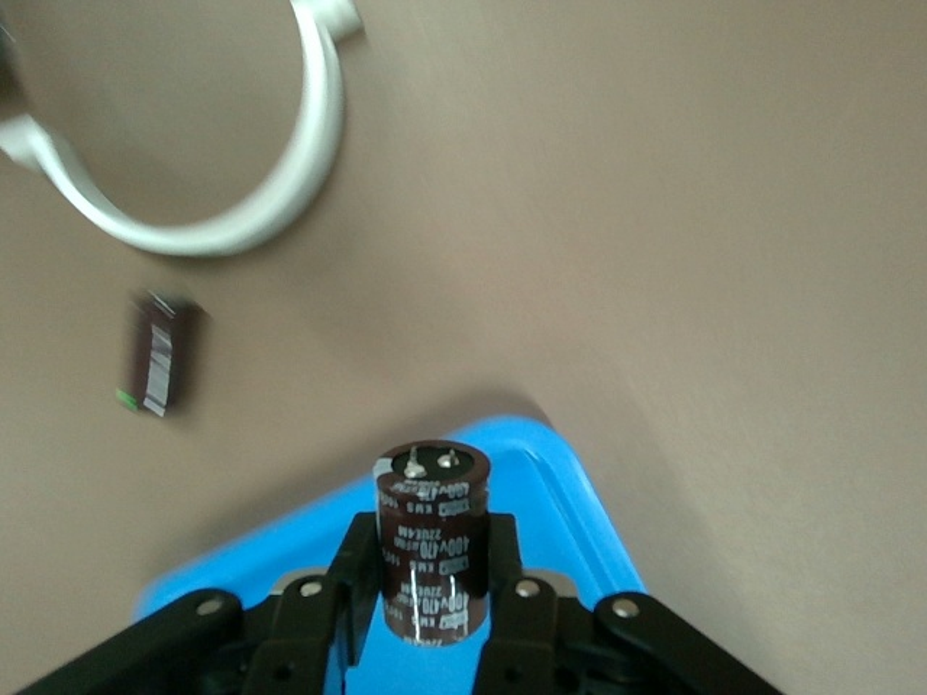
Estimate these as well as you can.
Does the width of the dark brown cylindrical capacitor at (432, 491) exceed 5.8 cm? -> No.
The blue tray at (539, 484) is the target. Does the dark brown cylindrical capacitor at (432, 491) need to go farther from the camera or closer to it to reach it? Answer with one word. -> farther
